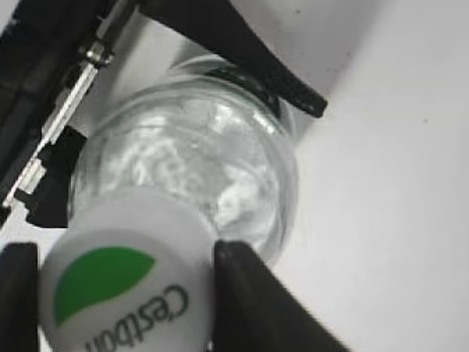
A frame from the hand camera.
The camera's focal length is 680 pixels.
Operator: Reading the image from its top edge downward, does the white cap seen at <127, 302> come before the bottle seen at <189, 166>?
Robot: no
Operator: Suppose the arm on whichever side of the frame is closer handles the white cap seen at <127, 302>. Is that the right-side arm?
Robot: no
